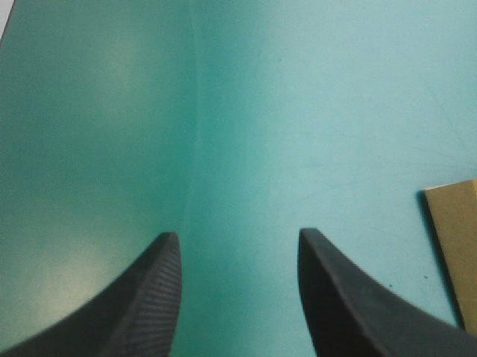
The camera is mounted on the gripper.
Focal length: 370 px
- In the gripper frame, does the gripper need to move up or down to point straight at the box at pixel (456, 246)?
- Down.
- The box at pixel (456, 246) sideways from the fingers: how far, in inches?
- Right by 6.6 inches.
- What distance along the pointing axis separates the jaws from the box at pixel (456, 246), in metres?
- About 0.139 metres.
